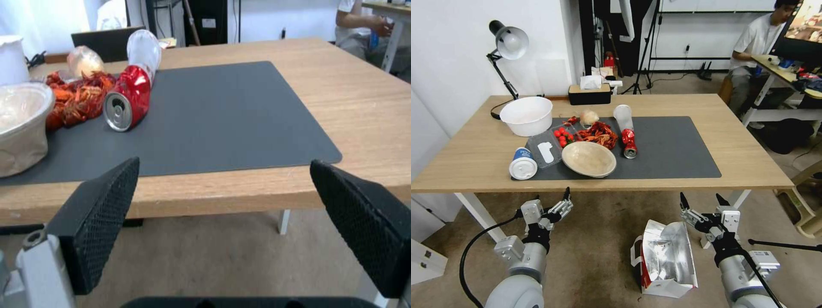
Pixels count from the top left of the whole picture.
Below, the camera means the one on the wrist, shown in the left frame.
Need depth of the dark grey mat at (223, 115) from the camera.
The range from the camera to the dark grey mat at (223, 115) is 388 millimeters.
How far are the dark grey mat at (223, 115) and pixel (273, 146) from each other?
Straight-line distance, the dark grey mat at (223, 115) to pixel (273, 146): 118 millimeters.
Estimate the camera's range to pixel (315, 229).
Pixel (315, 229) appears at a camera distance of 1113 millimeters.
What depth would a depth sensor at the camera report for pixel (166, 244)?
Pixel (166, 244) appears at a camera distance of 1098 millimeters.
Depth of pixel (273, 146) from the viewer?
From where the picture was taken, pixel (273, 146) is about 303 millimeters away.
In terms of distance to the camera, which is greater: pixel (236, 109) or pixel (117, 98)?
Out of pixel (236, 109) and pixel (117, 98), the one further from the camera is pixel (236, 109).
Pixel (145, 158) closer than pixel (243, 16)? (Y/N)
Y
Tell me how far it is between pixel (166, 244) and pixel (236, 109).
Pixel (166, 244) and pixel (236, 109) are 858 millimeters apart.
